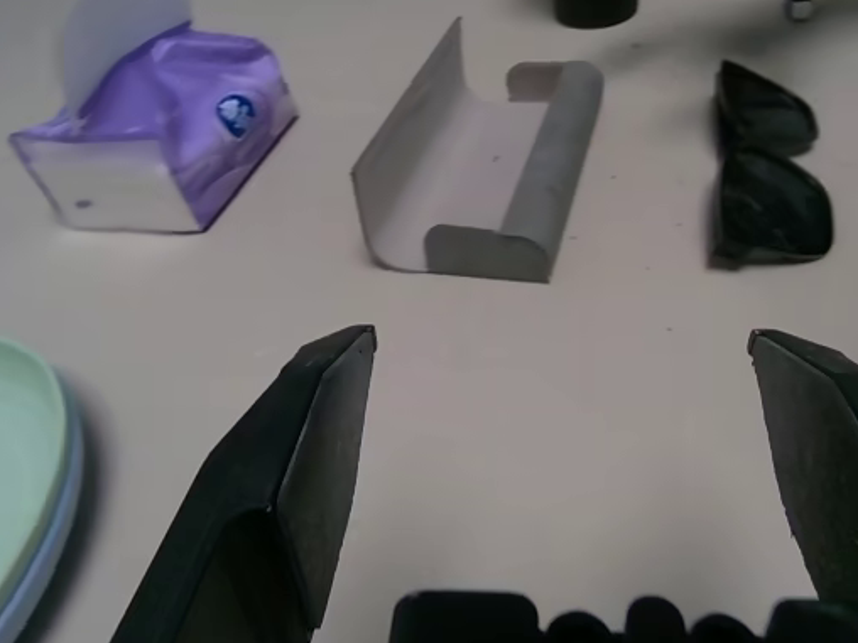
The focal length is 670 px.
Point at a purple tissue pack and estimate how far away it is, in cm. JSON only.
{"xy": [183, 107], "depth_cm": 33.7}
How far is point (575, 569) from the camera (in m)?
0.19
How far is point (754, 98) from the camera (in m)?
0.32
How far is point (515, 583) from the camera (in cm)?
19.0
